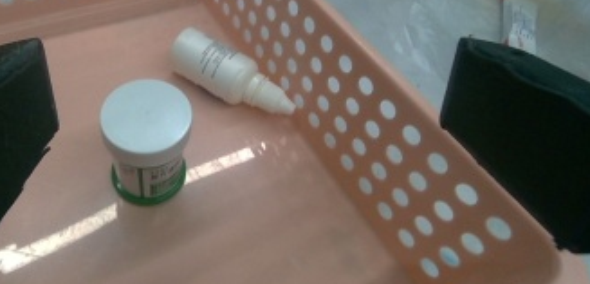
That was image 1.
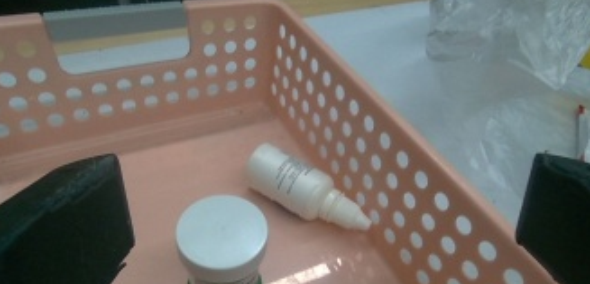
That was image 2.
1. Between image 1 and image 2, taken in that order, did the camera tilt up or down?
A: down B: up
B
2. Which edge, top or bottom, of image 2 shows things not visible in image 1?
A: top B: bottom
A
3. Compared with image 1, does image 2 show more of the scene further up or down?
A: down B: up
B
